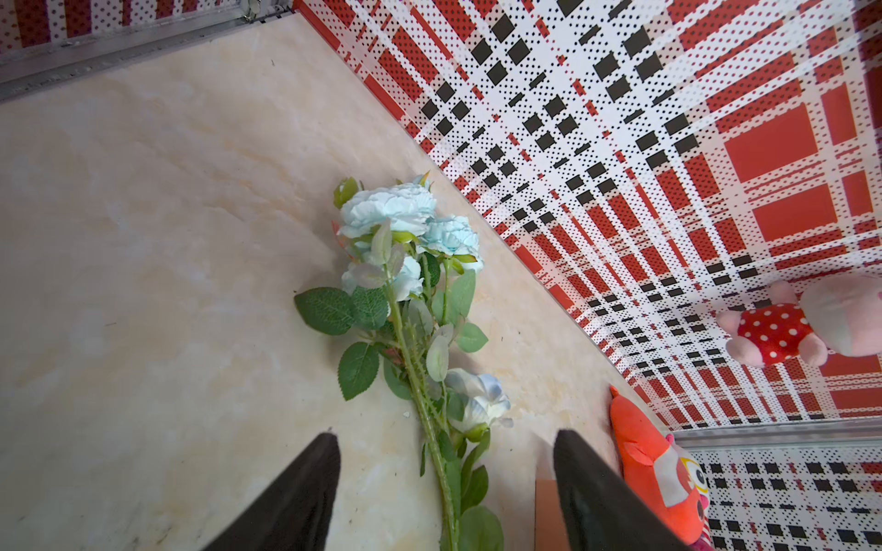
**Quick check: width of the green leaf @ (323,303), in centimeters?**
About 4.2 cm.

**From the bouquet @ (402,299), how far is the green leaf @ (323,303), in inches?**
It comes to 2.5 in.

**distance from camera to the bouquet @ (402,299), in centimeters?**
About 25.8 cm.

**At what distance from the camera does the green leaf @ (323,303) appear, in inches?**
It's about 9.6 in away.

